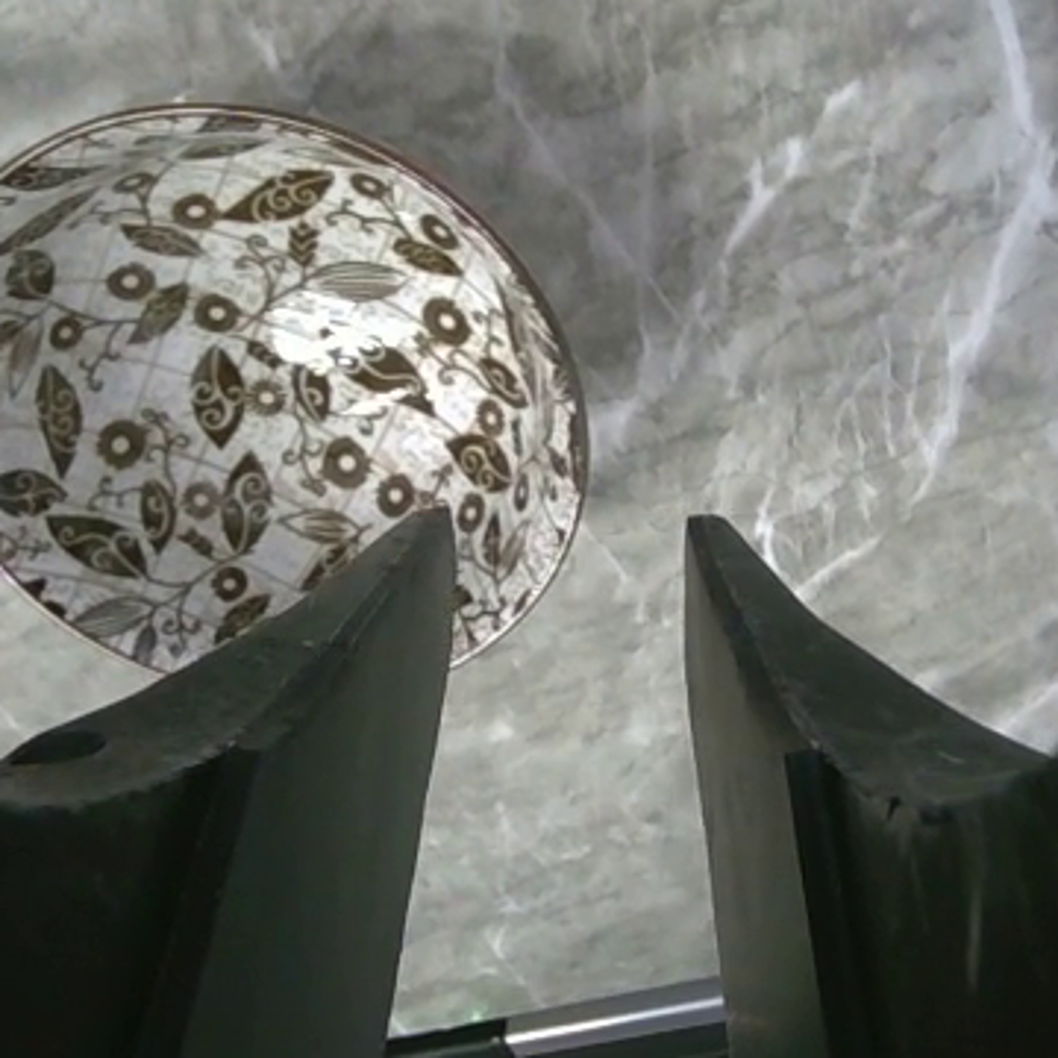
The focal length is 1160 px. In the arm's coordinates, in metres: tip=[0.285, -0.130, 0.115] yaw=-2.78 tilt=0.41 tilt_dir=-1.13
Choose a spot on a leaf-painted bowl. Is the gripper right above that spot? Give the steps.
Leaf-painted bowl: pixel (218, 342)
Going straight down, the gripper lands at: (603, 258)
Error right in the image ≈ -0.080 m
Error up in the image ≈ -0.015 m
Image right, in the arm's axes = (cos(yaw), sin(yaw)) = (cos(-2.78), sin(-2.78)) = (-0.935, -0.354)
Image up, in the arm's axes = (-sin(yaw), cos(yaw)) = (0.354, -0.935)
Move = error right × image right + error up × image up = -0.080 × (-0.935, -0.354) + (-0.015) × (0.354, -0.935) = (0.069, 0.042) m
Target = tip + move = (0.285, -0.130) + (0.069, 0.042) = (0.354, -0.088) m
Distance to move = √(0.069² + 0.042²) = 0.081 m
Lined up (within 0.02 m)? 0.081 ≥ 0.02, so no
